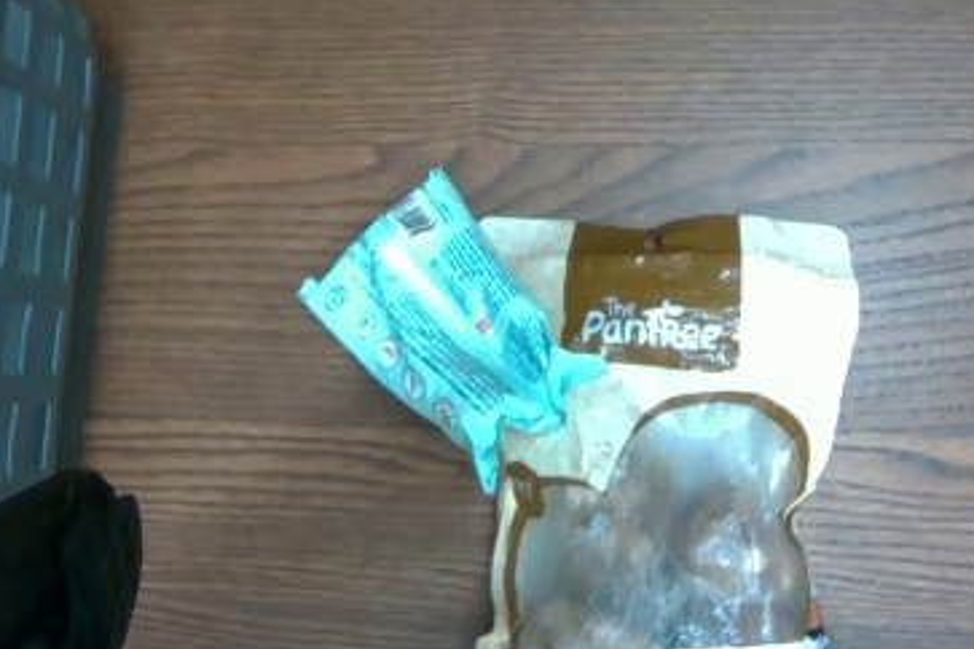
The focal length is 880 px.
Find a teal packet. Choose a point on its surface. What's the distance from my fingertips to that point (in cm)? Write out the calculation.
Where the fingertips would meet: pixel (530, 525), depth ≈ 9.5 cm
Teal packet: pixel (419, 304), depth ≈ 33.5 cm
Ahead = object depth - fingertip depth = 33.5 - 9.5 = 24.0 cm
Right of the fingertips ≈ -4.5 cm
Down from the fingertips ≈ 0.0 cm
Distance = √(ahead² + right² + down²) = √(24.0² + (-4.5)² + 0.0²) = 24.4 cm
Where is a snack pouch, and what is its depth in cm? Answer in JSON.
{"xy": [653, 575], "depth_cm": 31.3}
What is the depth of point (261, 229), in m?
0.39
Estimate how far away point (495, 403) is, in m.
0.31
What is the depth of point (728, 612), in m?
0.31
